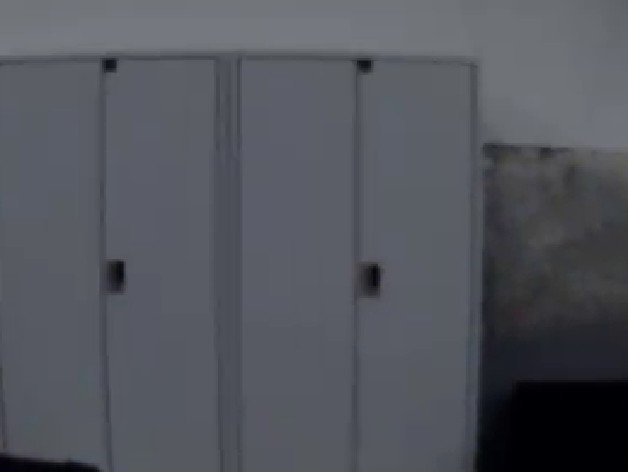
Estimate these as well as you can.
depth to point <506, 164> (m) = 4.00
point <194, 368> depth (m) = 3.71
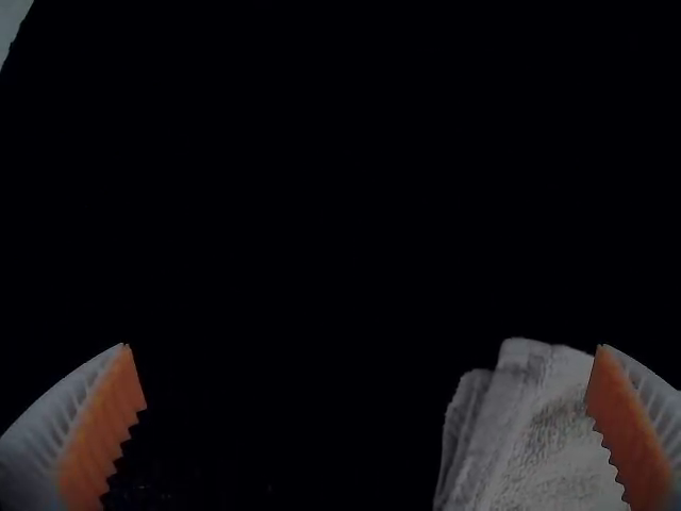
depth to point <540, 463> (m) = 0.21
point <59, 433> depth (m) = 0.09
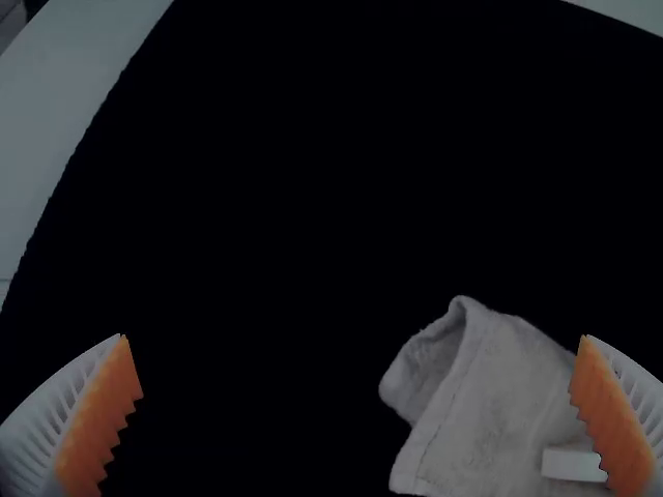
depth to point <53, 473> (m) = 0.08
point <520, 461> depth (m) = 0.28
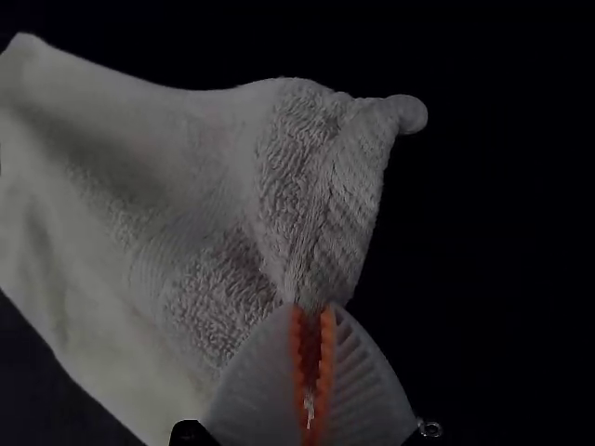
depth to point <71, 400> (m) = 0.31
point <59, 382> depth (m) = 0.32
